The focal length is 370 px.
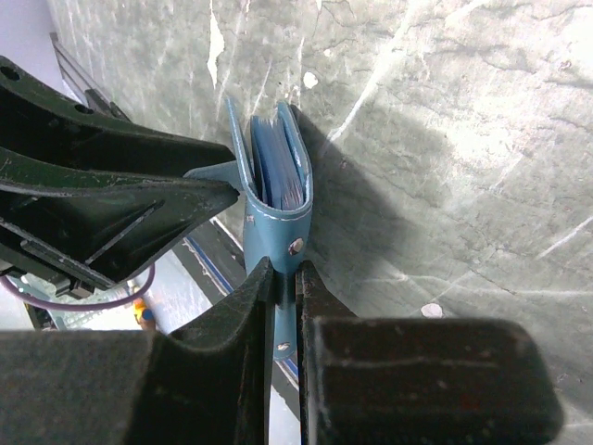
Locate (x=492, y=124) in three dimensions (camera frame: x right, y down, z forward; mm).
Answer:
(52, -26, 100)

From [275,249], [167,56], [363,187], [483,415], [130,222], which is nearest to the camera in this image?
[483,415]

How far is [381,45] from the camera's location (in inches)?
4.69

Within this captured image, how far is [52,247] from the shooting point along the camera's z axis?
166 millimetres

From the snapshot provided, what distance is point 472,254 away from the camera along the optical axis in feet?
0.390

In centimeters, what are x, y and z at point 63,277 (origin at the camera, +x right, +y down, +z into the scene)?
(-12.1, 2.9, 18.2)

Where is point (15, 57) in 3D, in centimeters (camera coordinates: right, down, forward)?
(-45.3, -25.6, 56.7)

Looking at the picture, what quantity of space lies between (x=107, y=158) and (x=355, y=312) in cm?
15.4

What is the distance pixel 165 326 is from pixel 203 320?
638 mm

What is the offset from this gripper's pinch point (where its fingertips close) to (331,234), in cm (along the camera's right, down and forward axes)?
(1.6, -1.0, 2.6)

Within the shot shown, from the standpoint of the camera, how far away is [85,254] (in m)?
0.178

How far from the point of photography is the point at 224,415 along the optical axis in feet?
0.203

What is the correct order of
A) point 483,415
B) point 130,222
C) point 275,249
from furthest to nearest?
point 130,222, point 275,249, point 483,415

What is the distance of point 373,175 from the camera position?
0.141 meters

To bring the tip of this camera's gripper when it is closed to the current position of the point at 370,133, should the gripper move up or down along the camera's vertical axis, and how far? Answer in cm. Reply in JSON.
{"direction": "up", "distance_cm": 4.9}

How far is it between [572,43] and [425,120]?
0.137 feet

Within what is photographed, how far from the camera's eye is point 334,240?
0.176 meters

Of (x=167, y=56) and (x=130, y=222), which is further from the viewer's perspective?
(x=167, y=56)

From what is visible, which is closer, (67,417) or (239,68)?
(67,417)

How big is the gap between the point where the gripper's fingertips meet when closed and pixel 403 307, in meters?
0.050

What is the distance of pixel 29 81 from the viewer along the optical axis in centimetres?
17.6

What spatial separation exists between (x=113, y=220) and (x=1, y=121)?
0.220 ft

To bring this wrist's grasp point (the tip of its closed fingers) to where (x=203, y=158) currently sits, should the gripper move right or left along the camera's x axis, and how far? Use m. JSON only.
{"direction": "left", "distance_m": 0.053}

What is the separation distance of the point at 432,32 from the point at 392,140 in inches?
1.42

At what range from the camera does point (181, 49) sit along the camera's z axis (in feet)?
0.774

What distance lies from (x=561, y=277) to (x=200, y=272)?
0.305 m

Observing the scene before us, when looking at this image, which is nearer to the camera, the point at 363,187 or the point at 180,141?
the point at 363,187
